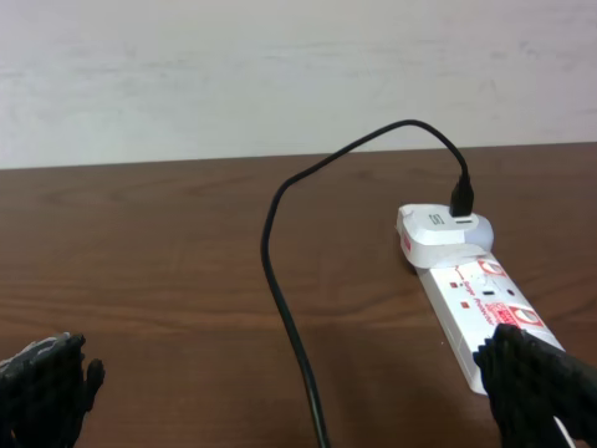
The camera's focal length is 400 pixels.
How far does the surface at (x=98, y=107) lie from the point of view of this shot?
About 22.5 inches
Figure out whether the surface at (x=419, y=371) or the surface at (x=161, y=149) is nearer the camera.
The surface at (x=419, y=371)
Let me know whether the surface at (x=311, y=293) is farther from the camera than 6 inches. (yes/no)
Yes
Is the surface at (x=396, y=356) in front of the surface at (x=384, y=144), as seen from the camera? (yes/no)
Yes
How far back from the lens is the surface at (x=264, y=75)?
About 22.2 inches
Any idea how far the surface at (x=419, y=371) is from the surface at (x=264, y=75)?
About 17.2 inches
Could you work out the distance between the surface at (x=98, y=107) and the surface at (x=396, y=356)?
About 20.7 inches
